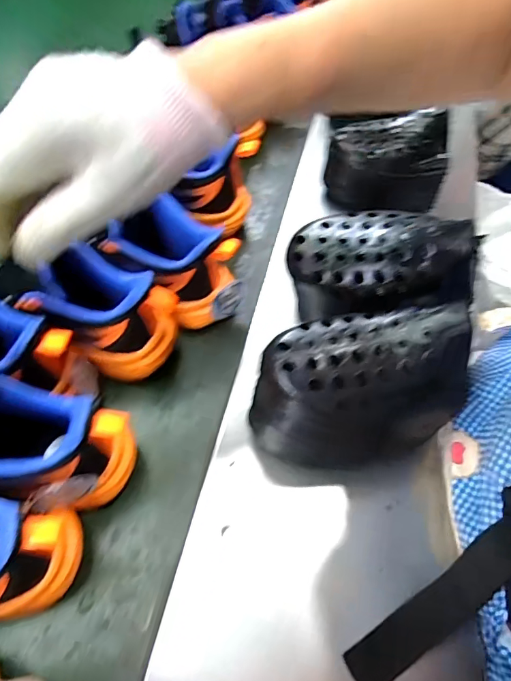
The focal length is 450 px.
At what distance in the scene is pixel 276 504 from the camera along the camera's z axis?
363 mm

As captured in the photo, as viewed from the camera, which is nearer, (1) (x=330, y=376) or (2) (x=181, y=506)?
(1) (x=330, y=376)

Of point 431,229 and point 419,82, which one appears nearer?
point 419,82

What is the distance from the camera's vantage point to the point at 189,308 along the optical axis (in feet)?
1.523

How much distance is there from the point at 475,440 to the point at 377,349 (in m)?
0.126

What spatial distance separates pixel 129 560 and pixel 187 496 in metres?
0.068

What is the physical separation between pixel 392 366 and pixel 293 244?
12.8cm

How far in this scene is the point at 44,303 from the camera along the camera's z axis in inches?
14.73

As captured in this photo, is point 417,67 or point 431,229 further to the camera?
point 431,229

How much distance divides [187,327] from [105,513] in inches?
7.85

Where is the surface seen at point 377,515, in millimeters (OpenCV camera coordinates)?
(103, 148, 367)

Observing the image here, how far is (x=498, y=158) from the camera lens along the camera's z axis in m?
1.125

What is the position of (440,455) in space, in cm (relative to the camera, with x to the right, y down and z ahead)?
(17.6, 11.0, 41.8)

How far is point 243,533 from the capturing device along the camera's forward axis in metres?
0.355

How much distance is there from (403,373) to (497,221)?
0.705 metres

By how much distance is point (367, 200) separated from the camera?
57.8 centimetres

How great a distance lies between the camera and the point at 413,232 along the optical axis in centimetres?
32.8

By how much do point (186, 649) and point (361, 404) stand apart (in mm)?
215

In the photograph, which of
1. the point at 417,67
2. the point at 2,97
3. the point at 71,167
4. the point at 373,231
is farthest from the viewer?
the point at 2,97

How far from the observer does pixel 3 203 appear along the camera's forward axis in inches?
8.73

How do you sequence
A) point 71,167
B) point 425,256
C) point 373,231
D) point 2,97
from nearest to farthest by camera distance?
1. point 71,167
2. point 425,256
3. point 373,231
4. point 2,97

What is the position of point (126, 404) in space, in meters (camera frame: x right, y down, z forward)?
(-0.125, 0.063, 0.433)

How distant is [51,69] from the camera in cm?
21.6
